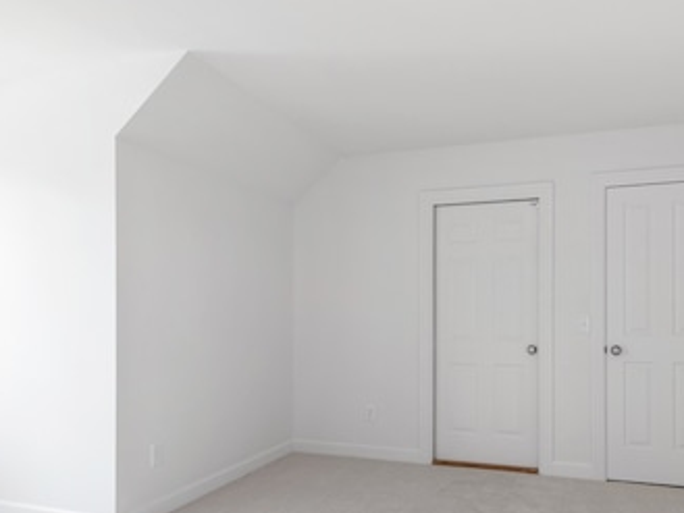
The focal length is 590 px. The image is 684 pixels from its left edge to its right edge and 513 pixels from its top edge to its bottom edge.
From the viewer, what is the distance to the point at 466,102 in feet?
12.1

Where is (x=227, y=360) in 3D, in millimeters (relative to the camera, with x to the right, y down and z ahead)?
(-793, 741, 4119)

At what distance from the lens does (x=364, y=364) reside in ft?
15.6

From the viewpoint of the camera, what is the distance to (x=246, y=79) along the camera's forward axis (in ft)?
11.2

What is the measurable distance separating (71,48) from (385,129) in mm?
1998

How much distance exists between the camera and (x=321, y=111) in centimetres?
390

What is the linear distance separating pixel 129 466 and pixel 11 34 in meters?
2.20

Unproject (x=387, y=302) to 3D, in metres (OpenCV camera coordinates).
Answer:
(0.38, 0.39, 4.75)

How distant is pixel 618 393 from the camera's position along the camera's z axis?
157 inches

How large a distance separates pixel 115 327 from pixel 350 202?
7.64ft

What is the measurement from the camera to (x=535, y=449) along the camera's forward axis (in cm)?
424

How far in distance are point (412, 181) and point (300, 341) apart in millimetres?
1630

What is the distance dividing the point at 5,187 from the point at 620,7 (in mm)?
3290

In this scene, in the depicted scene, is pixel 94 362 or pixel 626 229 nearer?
pixel 94 362

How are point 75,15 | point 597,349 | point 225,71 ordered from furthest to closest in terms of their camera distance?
point 597,349 > point 225,71 > point 75,15

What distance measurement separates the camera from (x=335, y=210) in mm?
4989

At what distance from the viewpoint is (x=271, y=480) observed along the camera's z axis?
4.06 meters

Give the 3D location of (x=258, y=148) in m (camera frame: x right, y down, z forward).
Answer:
(-0.55, -0.71, 4.14)

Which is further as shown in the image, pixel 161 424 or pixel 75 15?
pixel 161 424

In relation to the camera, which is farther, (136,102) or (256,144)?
(256,144)

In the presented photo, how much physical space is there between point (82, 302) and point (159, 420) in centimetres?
80

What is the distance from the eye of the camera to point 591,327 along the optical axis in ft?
13.4

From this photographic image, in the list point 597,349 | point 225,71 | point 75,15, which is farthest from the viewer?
point 597,349
